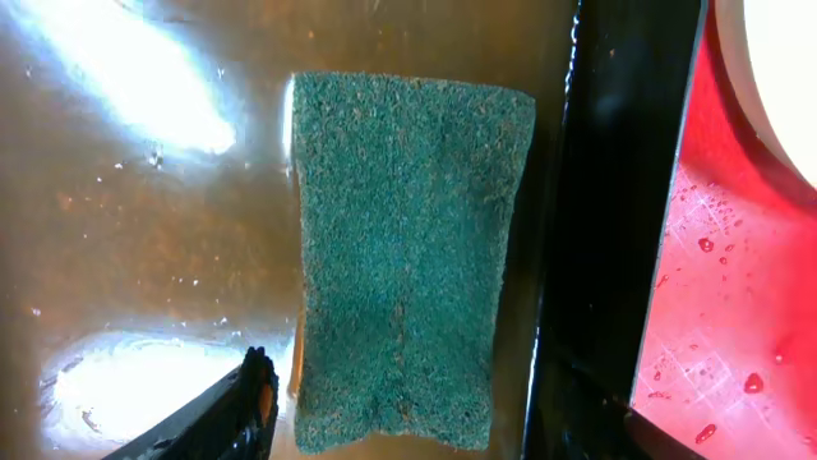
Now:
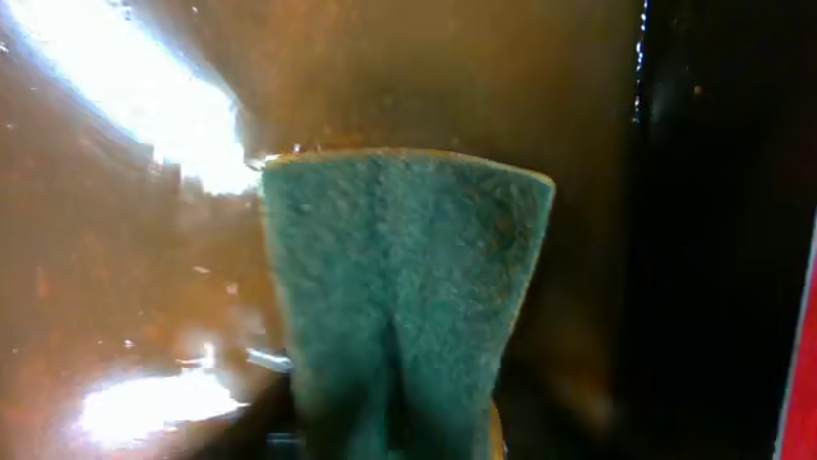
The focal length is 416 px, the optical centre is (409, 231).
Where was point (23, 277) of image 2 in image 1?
[52, 202]
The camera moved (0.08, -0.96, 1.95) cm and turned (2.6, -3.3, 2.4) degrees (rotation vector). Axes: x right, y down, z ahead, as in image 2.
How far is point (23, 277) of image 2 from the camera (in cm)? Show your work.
Match in image 1: (52, 202)
Lens distortion: small
Corrected for the turn = (52, 202) rotated by (-2.6, 3.3, -2.4) degrees = (92, 236)
Disparity in x = 92 - 23 = 69 px
Pixels from centre = 92 - 409 = -317 px
Depth = (focal length · move right - pixels from centre · move ahead) / disparity = (416 · 0.08 - (-317) · 1.95) / 69 = (33.28 - (-618.15)) / 69 = 651.43 / 69 = 9.4 cm
